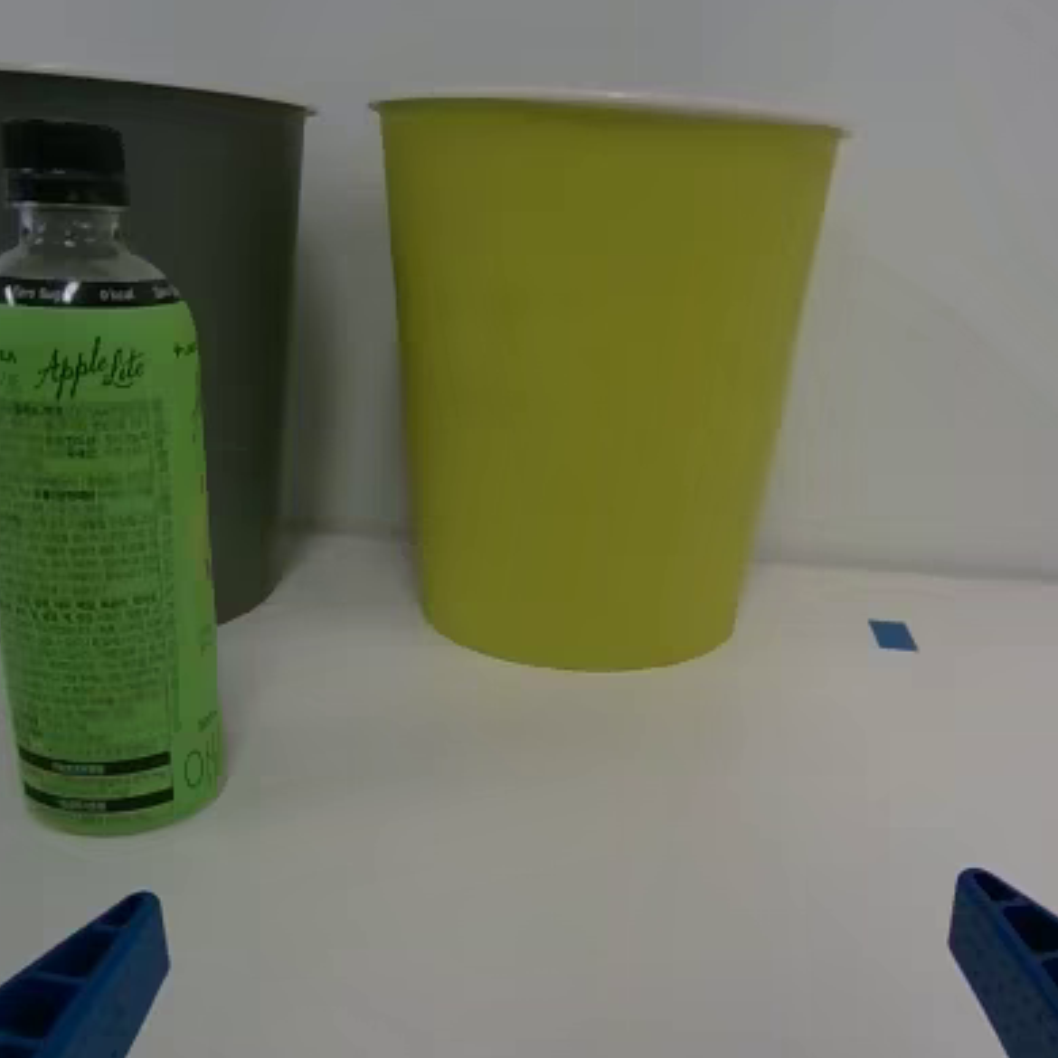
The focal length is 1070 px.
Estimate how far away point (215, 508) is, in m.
0.474
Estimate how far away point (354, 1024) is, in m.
0.266
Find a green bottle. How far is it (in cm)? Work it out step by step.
Position in the image: (82, 389)
Endpoints: (48, 122), (142, 829)
Size in the image = √((142 − 48)² + (829 − 122)²) = 713 px
True size ≈ 20.4 cm
Depth = focal length × true size / size in the image = 1070 × 20.4 / 713 = 30.6 cm
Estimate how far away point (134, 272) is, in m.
0.291
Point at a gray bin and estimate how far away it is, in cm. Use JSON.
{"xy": [218, 202], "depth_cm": 42.0}
